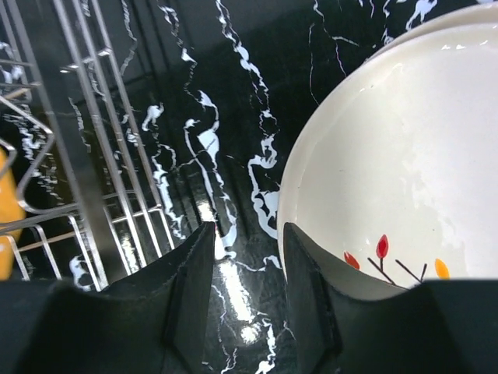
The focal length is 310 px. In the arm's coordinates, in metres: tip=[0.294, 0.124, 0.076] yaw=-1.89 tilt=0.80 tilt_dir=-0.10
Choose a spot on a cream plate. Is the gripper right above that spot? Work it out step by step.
Cream plate: at (405, 155)
Where the gripper would land: (271, 208)
Offset right in the image ≈ 0.083 m
Offset up in the image ≈ 0.037 m
Image right, in the arm's axes = (cos(yaw), sin(yaw)) = (cos(-1.89), sin(-1.89)) = (-0.314, -0.949)
Image up, in the arm's axes = (-sin(yaw), cos(yaw)) = (0.949, -0.314)
Move = offset right × image right + offset up × image up = 0.083 × (-0.314, -0.949) + 0.037 × (0.949, -0.314) = (0.009, -0.090) m
New position = tip + move = (0.294, 0.124) + (0.009, -0.090) = (0.303, 0.034) m
Distance to move = √(0.009² + (-0.090)²) = 0.090 m
Lined up (within 0.02 m)? 0.090 ≥ 0.02, so no
